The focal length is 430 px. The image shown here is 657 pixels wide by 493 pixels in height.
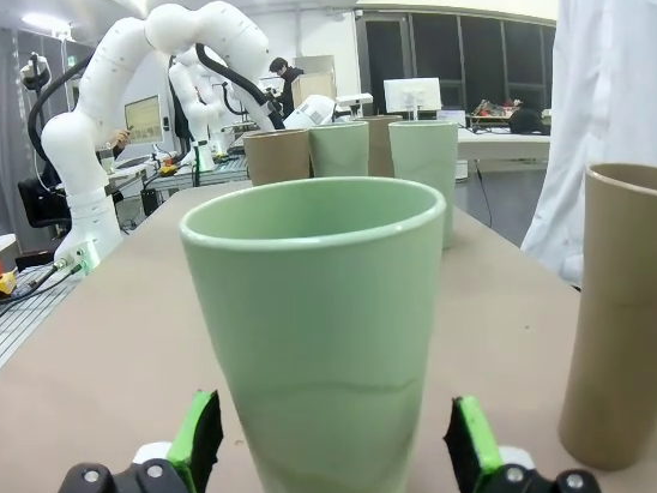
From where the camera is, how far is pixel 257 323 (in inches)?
4.65

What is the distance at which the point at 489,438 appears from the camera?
0.326 ft

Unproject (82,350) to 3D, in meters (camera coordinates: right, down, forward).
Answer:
(-0.247, 0.103, 0.375)

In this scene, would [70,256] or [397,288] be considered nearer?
[397,288]

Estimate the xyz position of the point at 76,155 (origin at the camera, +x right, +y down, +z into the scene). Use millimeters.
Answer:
(-548, -207, 817)

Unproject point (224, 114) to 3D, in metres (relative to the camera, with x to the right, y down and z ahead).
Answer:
(-0.735, -0.955, 2.941)

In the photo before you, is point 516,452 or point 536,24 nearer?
point 516,452

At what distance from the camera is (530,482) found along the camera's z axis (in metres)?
0.081

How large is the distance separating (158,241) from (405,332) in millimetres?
659

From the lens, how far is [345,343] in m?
0.119

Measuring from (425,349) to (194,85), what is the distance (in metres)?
2.927

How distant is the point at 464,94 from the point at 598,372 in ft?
20.700

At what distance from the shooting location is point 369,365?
0.411 feet

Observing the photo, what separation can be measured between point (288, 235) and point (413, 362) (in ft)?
0.270

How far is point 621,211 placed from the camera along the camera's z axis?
15.5cm

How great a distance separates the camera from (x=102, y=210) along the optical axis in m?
0.919

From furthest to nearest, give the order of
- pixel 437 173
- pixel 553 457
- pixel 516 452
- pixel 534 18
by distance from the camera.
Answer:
pixel 534 18
pixel 437 173
pixel 553 457
pixel 516 452

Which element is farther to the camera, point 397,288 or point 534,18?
point 534,18

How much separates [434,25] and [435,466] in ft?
20.776

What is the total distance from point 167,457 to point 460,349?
0.945ft

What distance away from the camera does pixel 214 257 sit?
11.5 cm

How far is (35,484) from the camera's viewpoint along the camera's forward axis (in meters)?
0.208

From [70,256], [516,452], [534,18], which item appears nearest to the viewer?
[516,452]
